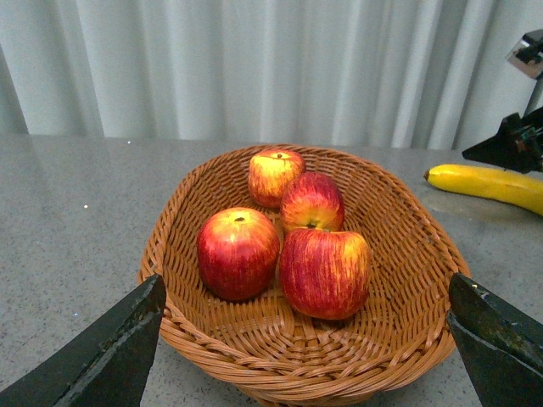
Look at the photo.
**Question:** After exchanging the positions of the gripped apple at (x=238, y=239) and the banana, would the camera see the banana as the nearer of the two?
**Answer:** Yes

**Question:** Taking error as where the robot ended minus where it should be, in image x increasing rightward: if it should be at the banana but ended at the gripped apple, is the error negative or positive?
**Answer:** Negative

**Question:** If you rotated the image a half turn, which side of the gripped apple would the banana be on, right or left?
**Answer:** Left

